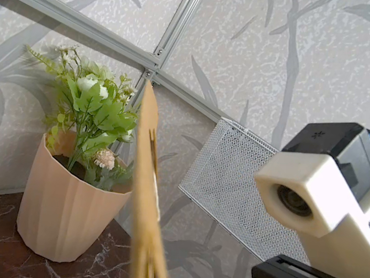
Query: So is the spot at column 107, row 14 further from the camera than 40 centimetres, would you say? Return a boolean.
Result: True
Query: Can you tell how far the spot at column 262, row 128 is from the camera? Measure in cm.
Result: About 76.1 centimetres.
Query: Which object, the spot at column 72, row 180 or the spot at column 280, row 20, has more distance to the camera?
Result: The spot at column 280, row 20.
Query: What's the z-distance of the spot at column 170, row 56 from the camera? Measure in cm.
Result: About 86.3 centimetres.
Query: I need to know if the spot at column 357, row 130 is closer than 10 centimetres to the camera. Return a boolean.
Result: False
Query: Please tell me the depth of the spot at column 92, row 206 as seen from the camera. Measure in cm.
Result: About 50.8 centimetres.
Query: Distance from the spot at column 280, row 20 to the spot at column 262, row 128? Measure in cm.
Result: About 23.8 centimetres.
